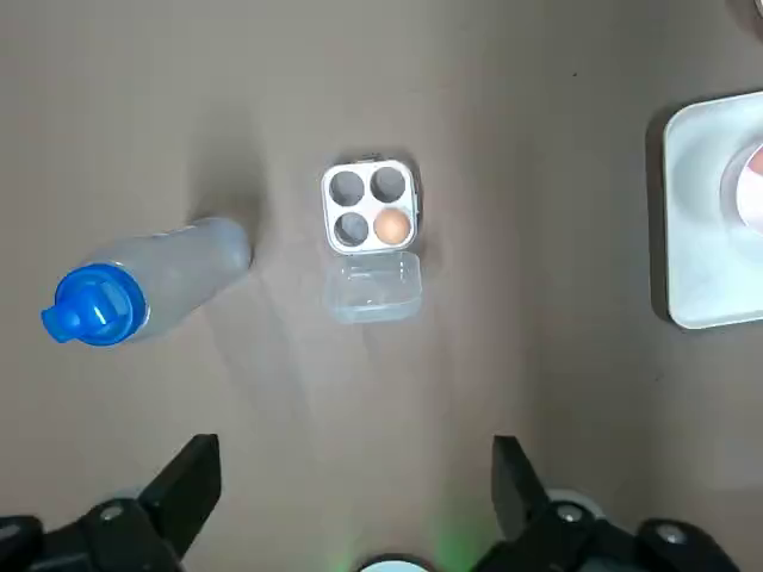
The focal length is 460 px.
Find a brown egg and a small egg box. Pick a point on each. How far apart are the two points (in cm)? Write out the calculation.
Brown egg: at (394, 223), depth ≈ 50.9 cm
Small egg box: at (361, 190), depth ≈ 53.1 cm
Offset across the image ≈ 5.5 cm
Depth offset = 53.1 - 50.9 = 2.2 cm
Distance = √(offset across the image² + depth offset²) = √(5.5² + 2.2²) = 5.9 cm
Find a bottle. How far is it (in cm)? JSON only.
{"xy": [138, 285], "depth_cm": 35.9}
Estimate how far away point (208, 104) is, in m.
0.532
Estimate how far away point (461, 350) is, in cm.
59.7
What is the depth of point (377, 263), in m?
0.544
